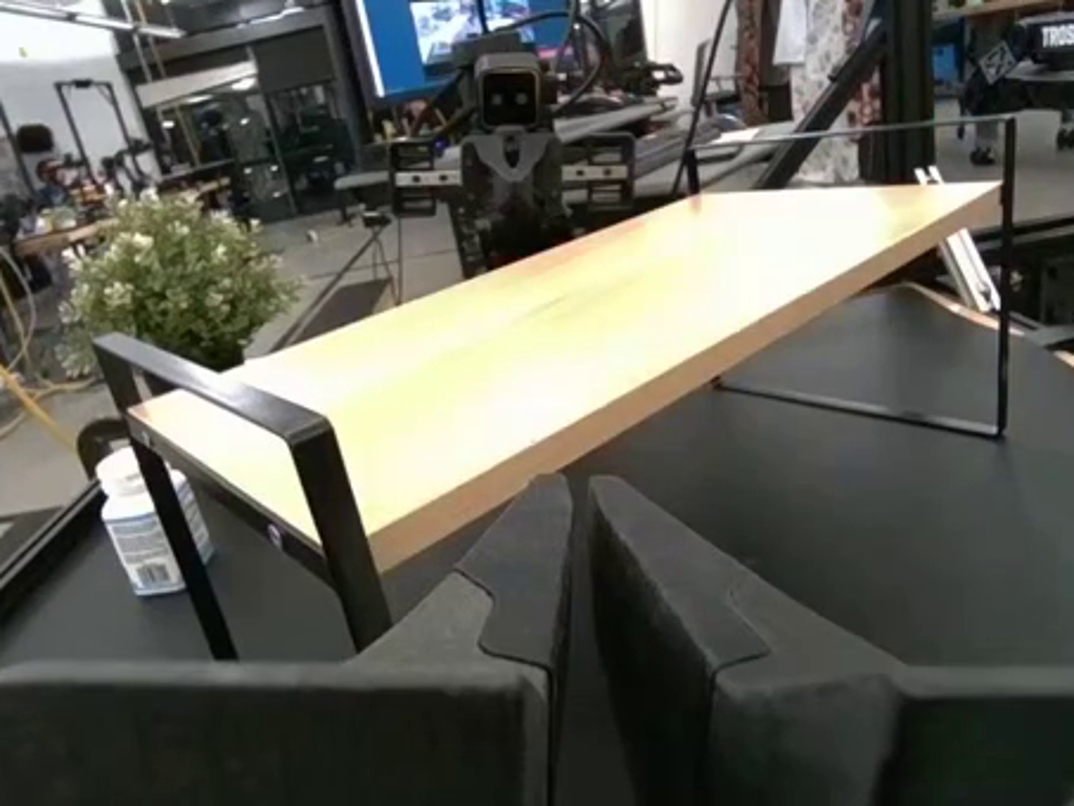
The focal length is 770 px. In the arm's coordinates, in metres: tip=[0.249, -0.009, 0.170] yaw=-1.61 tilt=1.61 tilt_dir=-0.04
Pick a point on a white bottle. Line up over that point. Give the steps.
White bottle: pixel (131, 522)
Spot straight below the gripper: below the image
Error right in the image ~ -0.258 m
Error up in the image ~ 0.303 m
Image right, in the arm's axes = (cos(yaw), sin(yaw)) = (cos(-1.61), sin(-1.61)) = (-0.039, -0.999)
Image up, in the arm's axes = (-sin(yaw), cos(yaw)) = (0.999, -0.039)
Move = error right * image right + error up * image up = -0.258 * (-0.039, -0.999) + 0.303 * (0.999, -0.039) = (0.313, 0.246) m
New position = tip + move = (0.249, -0.009) + (0.313, 0.246) = (0.562, 0.237) m
Distance to move = sqrt(0.313**2 + 0.246**2) = 0.398 m
Already lined up (within 0.02 m)? 0.398 >= 0.02, so no
